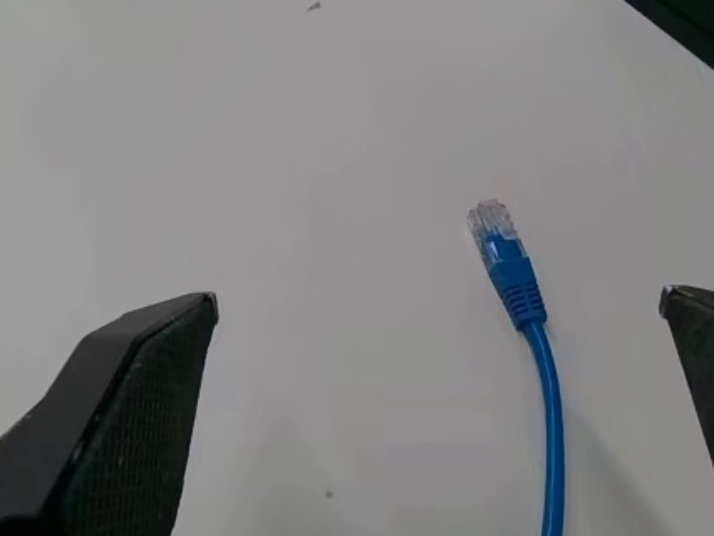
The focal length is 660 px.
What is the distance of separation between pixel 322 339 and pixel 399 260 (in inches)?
1.34

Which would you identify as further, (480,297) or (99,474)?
(480,297)

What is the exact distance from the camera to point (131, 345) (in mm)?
77

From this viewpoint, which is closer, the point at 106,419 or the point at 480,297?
the point at 106,419

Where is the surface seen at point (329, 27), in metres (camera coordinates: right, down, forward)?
(-0.010, -0.092, 0.249)

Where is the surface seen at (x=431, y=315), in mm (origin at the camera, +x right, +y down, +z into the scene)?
(20, 13, 180)

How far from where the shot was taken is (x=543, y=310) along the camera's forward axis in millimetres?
177

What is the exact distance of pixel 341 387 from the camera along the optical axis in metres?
0.165

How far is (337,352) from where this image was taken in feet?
0.561

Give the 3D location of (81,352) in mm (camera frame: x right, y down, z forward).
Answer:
(-32, 10, 77)

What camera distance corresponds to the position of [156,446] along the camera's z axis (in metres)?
0.079

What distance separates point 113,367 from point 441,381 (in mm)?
108

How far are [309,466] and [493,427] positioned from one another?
0.045 meters

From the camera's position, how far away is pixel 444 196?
20.5cm

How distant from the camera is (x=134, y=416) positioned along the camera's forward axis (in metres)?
0.072

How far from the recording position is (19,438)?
0.213 feet

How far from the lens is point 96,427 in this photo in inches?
2.58

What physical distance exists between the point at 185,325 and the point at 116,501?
0.090ft

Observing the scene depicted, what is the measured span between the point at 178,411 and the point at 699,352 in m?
0.072

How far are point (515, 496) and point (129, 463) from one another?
10.4cm
